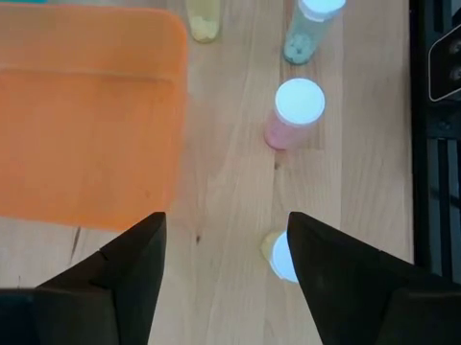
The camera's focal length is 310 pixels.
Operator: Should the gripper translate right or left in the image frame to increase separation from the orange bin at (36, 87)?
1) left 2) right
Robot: 2) right
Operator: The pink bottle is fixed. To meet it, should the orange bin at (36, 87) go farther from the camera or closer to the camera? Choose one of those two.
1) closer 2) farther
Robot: 1) closer
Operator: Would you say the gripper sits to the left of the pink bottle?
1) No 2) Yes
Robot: 2) Yes
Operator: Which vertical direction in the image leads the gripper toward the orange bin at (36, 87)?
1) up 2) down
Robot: 1) up
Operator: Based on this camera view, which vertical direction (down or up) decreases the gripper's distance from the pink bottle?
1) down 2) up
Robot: 2) up
